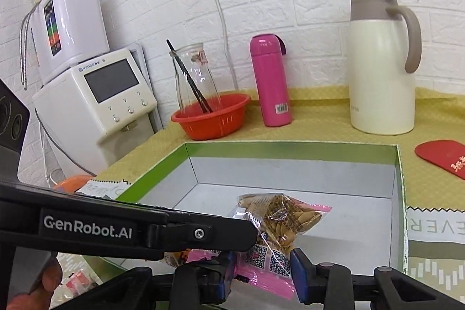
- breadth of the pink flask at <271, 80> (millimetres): 63
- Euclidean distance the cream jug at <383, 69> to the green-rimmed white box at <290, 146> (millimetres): 241
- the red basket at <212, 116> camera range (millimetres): 497
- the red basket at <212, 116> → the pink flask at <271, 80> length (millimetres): 139
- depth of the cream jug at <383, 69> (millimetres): 380
